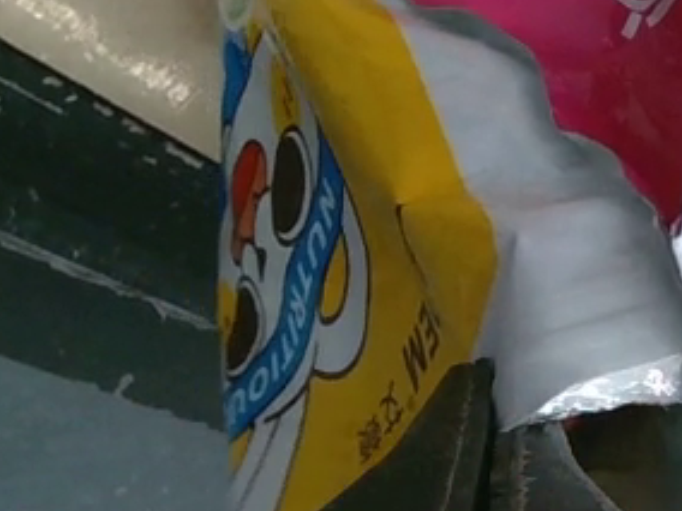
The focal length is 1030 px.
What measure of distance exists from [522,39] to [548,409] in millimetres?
62

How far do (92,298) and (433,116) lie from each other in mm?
305

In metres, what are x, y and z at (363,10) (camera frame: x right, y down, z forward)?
(0.004, -0.041, 0.175)

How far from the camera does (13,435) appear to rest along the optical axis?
18.53 inches

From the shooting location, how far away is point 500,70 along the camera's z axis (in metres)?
0.158

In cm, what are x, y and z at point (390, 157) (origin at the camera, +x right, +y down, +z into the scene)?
(0.8, -1.6, 16.4)

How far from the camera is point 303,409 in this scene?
0.191 meters

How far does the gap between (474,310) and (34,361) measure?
338mm

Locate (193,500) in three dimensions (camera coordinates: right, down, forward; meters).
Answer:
(-0.069, 0.120, 0.534)

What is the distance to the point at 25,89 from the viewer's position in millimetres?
386

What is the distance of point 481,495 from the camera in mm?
101

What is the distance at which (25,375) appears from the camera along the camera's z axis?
455 mm

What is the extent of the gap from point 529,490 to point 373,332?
0.257 feet

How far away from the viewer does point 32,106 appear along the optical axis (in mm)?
392

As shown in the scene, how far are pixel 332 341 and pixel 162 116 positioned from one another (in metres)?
0.245

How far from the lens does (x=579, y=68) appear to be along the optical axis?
6.08 inches

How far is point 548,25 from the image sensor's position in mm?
159
